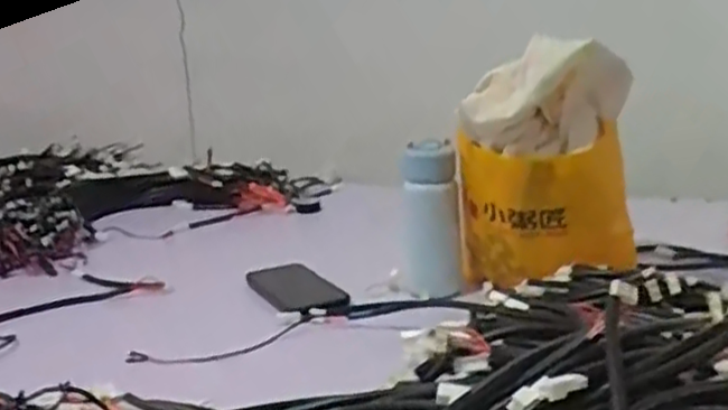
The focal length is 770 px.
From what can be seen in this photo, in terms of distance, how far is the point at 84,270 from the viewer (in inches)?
37.75

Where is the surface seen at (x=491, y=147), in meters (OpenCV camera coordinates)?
(0.129, -0.059, 0.788)

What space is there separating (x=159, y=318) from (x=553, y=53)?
0.569m

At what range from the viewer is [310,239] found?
1253mm

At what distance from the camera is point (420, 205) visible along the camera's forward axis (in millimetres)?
900

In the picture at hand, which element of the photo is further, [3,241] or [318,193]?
[318,193]

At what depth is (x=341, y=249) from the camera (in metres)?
1.280

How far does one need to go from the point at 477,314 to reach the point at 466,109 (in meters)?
0.207

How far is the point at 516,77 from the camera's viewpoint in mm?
816

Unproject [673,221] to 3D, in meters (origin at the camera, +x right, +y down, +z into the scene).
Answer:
(0.437, 0.023, 1.093)

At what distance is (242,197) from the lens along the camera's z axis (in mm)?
1286

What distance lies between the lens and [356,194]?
4.383 ft

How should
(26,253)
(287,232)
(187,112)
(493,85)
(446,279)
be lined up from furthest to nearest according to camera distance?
(187,112)
(287,232)
(26,253)
(446,279)
(493,85)

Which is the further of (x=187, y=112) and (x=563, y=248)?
(x=187, y=112)

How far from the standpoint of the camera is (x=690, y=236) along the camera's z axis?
3.504 feet

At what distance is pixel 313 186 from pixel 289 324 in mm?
592

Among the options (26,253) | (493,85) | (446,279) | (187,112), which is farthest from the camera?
(187,112)

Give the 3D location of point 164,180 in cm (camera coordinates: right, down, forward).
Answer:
(-33.4, -4.0, 129.4)

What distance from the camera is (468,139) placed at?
820mm

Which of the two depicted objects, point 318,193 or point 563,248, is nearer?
point 563,248

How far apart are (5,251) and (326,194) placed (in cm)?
54.5

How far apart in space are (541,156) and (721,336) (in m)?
0.363

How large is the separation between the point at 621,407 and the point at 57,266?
0.771 metres
